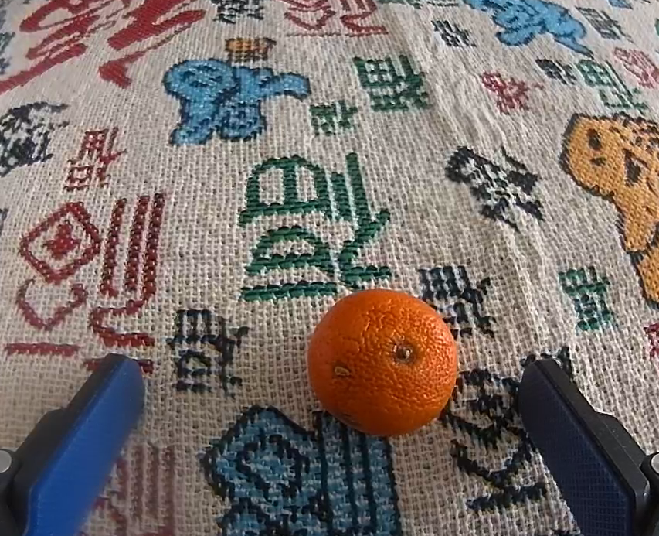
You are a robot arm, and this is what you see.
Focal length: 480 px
Q: Guess how far the spot at pixel column 224, row 262 is from the lens. Reply in plain English.
A: Seen from the camera, the spot at pixel column 224, row 262 lies at a depth of 0.133 metres.
Q: Guess how far the spot at pixel column 602, row 348 is from the lens. Reply in plain English.
A: Seen from the camera, the spot at pixel column 602, row 348 lies at a depth of 0.119 metres.
Q: Guess how far the spot at pixel column 361, row 28 is from the lens. Reply in plain English.
A: Seen from the camera, the spot at pixel column 361, row 28 lies at a depth of 0.202 metres.
Q: Guess how far the spot at pixel column 270, row 327 is from the lens. Reply in plain English.
A: Seen from the camera, the spot at pixel column 270, row 327 lies at a depth of 0.123 metres.
Q: Guess how far the spot at pixel column 70, row 132 is from the lens. Reply in plain English.
A: Seen from the camera, the spot at pixel column 70, row 132 lies at a depth of 0.163 metres.
Q: Guess how far the spot at pixel column 13, row 94 is from the lens. Reply in plain English.
A: Seen from the camera, the spot at pixel column 13, row 94 lies at a depth of 0.179 metres.
Q: Camera distance of the spot at pixel column 467, row 410? Reply in plain English.
A: Seen from the camera, the spot at pixel column 467, row 410 lies at a depth of 0.111 metres.
Q: how far apart the spot at pixel column 361, row 28 and the spot at pixel column 602, row 348
Reply in plain English.
A: A string stretched from the spot at pixel column 361, row 28 to the spot at pixel column 602, row 348 would measure 0.171 metres.
